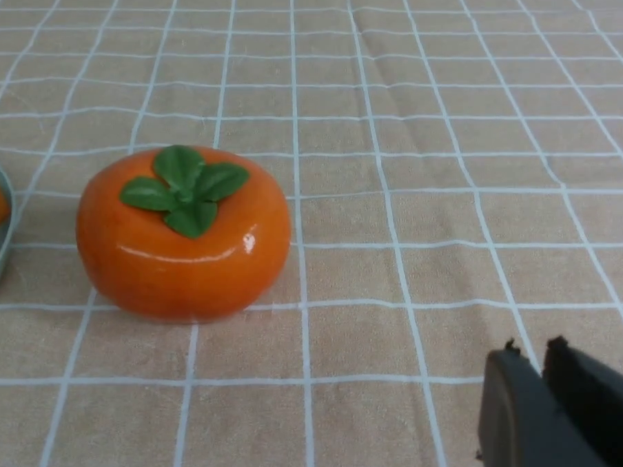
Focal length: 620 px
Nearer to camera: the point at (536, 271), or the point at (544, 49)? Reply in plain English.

That's the point at (536, 271).

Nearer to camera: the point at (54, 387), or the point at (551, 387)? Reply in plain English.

That's the point at (551, 387).

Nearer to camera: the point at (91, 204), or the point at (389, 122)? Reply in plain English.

That's the point at (91, 204).

